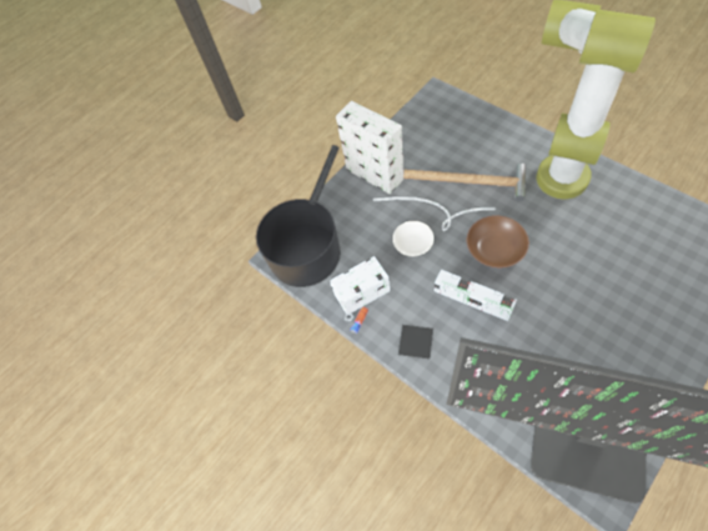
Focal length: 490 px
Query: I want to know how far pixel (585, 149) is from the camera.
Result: 115.1 centimetres
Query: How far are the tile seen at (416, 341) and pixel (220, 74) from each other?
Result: 190.9 centimetres
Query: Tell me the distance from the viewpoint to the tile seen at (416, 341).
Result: 115.1 centimetres
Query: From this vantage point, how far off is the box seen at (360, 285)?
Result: 116.1 centimetres
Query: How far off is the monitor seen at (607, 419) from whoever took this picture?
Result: 78.4 centimetres
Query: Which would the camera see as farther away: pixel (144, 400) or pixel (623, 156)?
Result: pixel (623, 156)
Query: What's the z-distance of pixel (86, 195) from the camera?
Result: 259.1 centimetres
